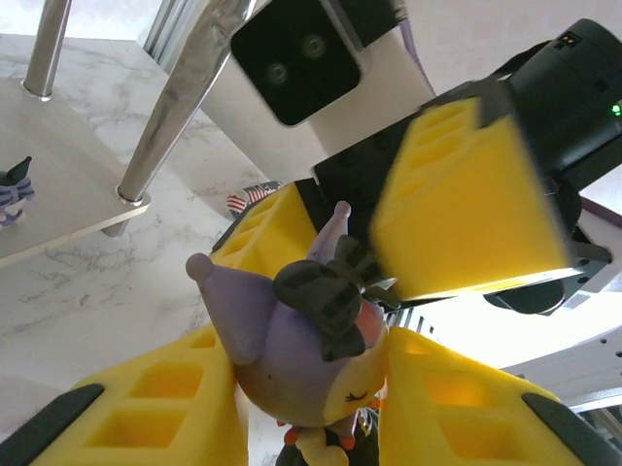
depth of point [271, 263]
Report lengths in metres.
0.113 metres

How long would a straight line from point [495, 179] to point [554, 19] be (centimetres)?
60.5 centimetres

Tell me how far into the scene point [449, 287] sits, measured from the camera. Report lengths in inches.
2.8 inches

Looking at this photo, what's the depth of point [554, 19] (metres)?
0.517 metres

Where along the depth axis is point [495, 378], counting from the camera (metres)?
0.066 metres

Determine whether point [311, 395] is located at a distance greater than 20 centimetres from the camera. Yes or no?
no

